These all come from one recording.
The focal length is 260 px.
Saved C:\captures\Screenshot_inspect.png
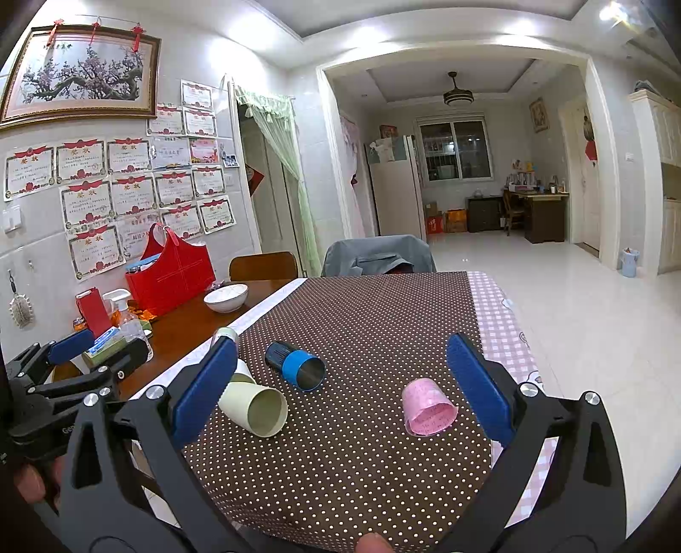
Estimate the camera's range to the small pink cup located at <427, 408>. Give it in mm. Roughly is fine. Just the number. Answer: 282
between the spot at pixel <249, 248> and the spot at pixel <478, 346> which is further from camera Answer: spot at pixel <249, 248>
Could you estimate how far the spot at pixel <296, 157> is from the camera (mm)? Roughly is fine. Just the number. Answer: 2486
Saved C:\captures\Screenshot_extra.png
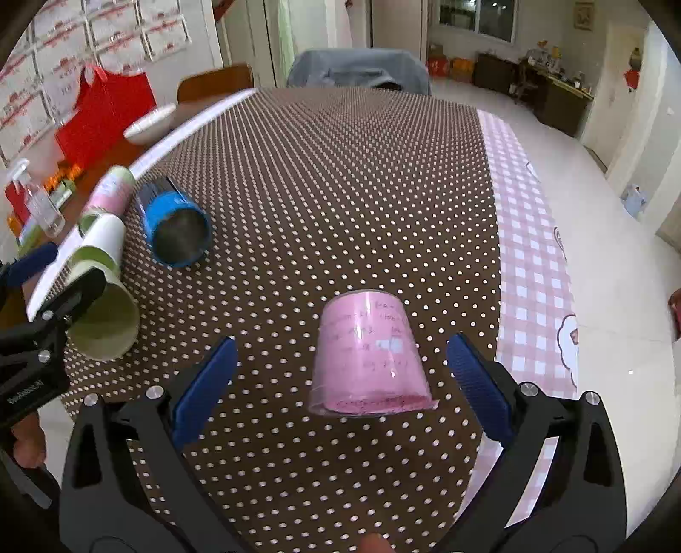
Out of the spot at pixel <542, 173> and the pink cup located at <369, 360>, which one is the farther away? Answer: spot at pixel <542, 173>
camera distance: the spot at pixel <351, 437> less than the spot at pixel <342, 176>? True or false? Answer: True
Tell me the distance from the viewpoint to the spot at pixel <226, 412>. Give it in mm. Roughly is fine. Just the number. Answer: 157
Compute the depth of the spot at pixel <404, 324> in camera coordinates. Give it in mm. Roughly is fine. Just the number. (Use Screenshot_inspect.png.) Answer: 596
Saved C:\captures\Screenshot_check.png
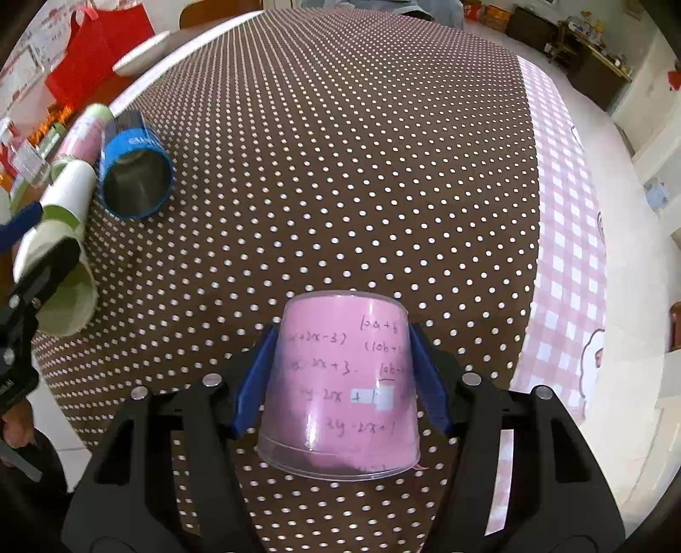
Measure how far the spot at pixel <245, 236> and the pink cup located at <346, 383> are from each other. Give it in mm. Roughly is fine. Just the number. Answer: 125
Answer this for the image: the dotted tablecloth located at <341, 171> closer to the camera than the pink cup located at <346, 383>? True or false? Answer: False
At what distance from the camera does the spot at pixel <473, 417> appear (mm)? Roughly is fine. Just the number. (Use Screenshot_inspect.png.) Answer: 292
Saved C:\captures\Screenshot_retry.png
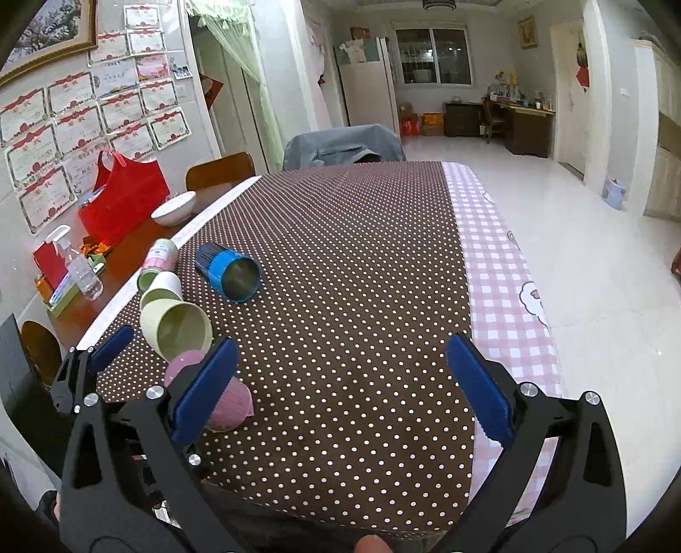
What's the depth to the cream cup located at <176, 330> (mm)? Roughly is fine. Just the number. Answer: 289
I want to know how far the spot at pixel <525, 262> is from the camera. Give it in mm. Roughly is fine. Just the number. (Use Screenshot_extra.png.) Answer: 225
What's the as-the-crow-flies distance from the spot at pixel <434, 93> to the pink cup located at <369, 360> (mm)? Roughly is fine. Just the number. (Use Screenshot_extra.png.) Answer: 3471
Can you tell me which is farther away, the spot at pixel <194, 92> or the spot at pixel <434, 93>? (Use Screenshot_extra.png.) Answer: spot at pixel <434, 93>
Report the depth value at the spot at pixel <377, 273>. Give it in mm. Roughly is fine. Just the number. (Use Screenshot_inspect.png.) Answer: 1166
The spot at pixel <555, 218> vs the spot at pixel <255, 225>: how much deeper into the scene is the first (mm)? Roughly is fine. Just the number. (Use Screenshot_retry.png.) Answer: 1014
